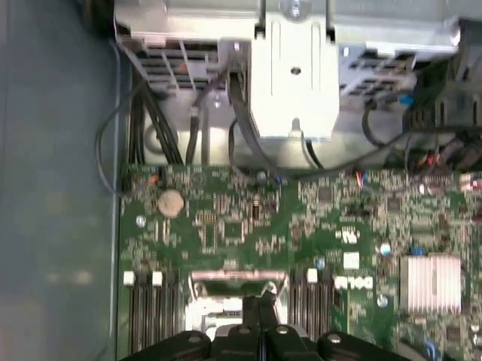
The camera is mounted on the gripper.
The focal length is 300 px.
How broad is the coin battery at (171,201)? 20 millimetres
From the camera, how far is the heat sink at (431,282)? 236 millimetres
